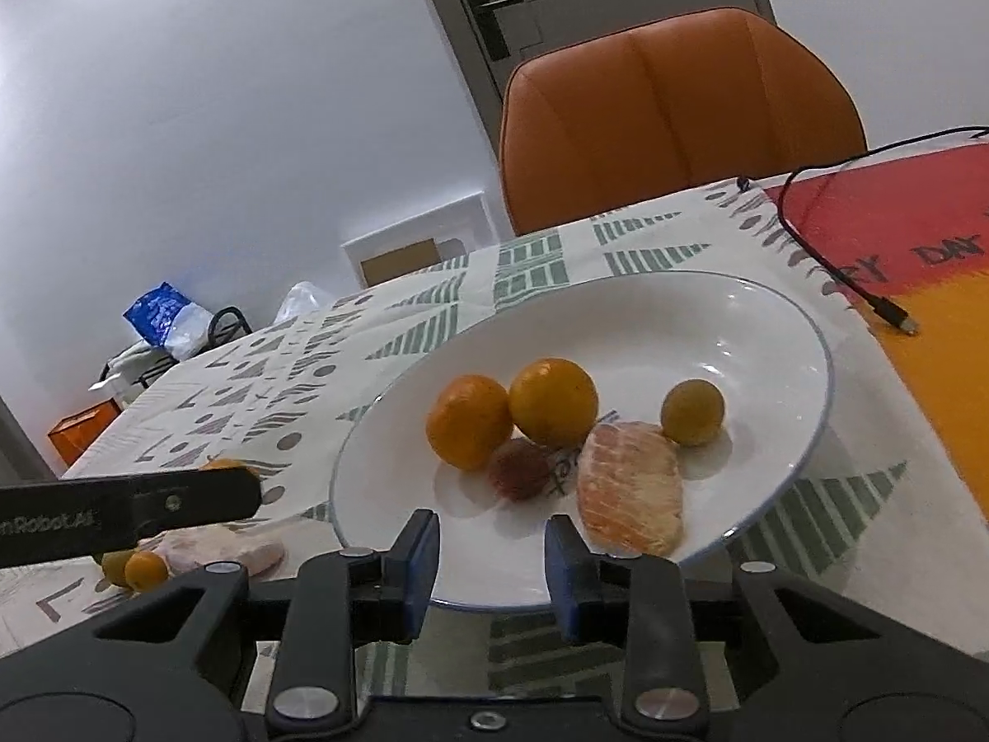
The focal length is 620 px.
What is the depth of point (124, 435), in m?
0.548
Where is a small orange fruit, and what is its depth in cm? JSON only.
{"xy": [468, 420], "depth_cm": 26.6}
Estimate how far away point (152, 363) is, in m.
1.993
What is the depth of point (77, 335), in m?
2.146
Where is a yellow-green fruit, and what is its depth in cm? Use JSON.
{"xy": [692, 409], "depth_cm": 23.0}
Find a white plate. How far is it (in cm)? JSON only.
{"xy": [642, 335], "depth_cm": 30.1}
